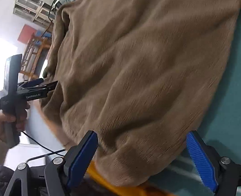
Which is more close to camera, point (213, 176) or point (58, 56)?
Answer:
point (213, 176)
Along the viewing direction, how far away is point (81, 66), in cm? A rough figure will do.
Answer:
24 cm or so.
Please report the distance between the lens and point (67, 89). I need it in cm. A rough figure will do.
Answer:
Roughly 24 cm from the viewpoint.
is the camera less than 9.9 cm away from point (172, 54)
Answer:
nope
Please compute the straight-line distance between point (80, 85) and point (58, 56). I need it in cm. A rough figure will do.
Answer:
~21 cm
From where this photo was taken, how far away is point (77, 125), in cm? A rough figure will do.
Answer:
Its depth is about 22 cm.
